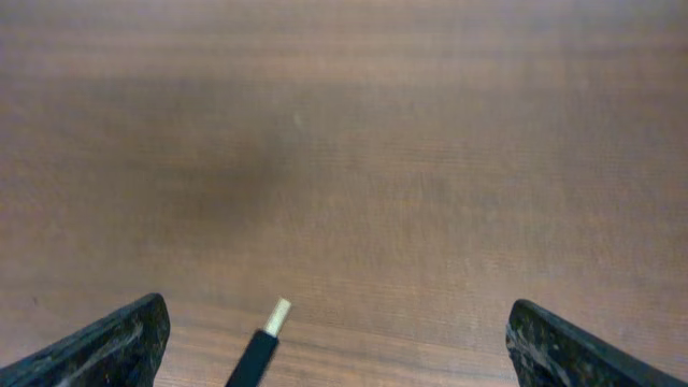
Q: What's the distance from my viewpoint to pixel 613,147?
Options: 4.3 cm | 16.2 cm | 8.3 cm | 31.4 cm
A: 31.4 cm
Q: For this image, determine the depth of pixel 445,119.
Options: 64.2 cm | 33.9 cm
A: 33.9 cm
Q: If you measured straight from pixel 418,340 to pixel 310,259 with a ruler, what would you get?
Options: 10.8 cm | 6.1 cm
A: 10.8 cm
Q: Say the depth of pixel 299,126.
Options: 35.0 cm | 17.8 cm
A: 35.0 cm
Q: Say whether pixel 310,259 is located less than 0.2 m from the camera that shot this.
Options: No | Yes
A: No
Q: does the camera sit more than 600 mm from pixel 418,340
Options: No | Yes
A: No
